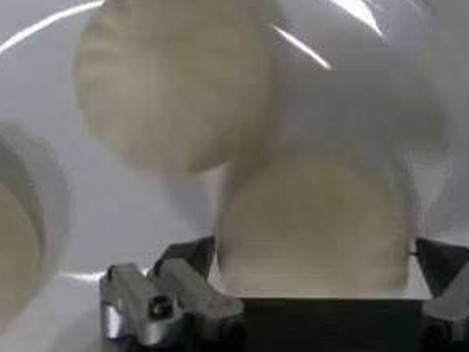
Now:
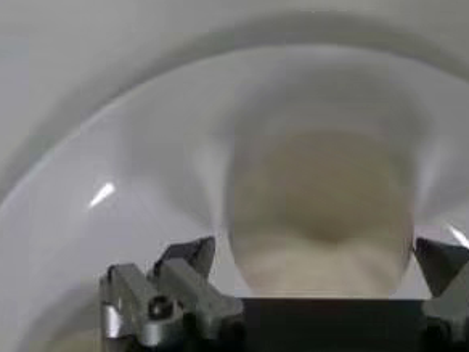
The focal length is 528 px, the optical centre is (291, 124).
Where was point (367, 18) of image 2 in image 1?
out of view
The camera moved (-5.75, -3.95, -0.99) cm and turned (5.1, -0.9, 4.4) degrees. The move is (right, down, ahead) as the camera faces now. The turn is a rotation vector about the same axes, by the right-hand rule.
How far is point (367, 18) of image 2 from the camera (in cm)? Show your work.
Match in image 1: out of view, so can't triangulate
Depth by eye ≈ 26.1 cm
